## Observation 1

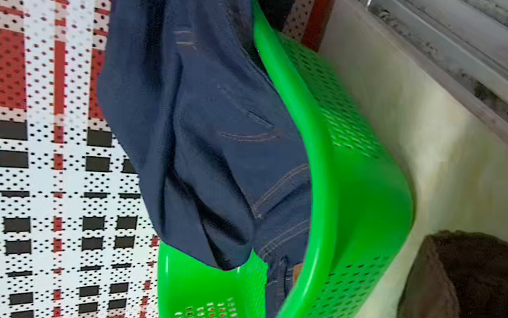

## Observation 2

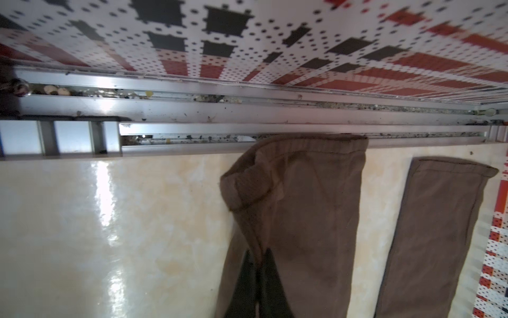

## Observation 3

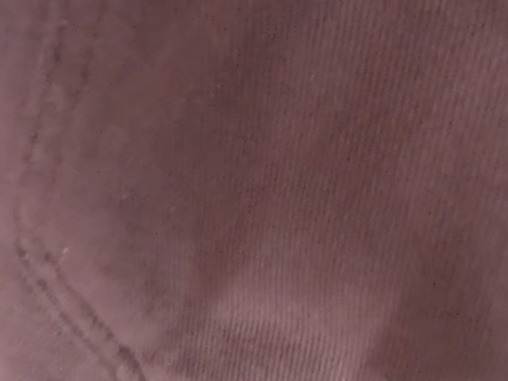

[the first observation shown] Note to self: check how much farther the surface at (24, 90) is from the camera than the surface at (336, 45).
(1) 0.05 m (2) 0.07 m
2
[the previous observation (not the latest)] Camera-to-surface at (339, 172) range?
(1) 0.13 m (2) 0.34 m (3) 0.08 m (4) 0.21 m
4
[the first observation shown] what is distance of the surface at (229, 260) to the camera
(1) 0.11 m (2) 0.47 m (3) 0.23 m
2
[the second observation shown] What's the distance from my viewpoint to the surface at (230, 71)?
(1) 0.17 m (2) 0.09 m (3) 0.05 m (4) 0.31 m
1
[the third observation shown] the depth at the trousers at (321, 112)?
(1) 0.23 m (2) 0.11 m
2
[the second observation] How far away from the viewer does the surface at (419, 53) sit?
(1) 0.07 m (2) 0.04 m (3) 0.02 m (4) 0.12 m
4
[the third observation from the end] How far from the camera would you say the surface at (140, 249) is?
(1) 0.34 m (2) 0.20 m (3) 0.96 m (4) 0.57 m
4
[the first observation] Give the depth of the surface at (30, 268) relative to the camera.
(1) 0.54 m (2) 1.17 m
1
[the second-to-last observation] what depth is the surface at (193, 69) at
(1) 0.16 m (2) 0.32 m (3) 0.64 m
1
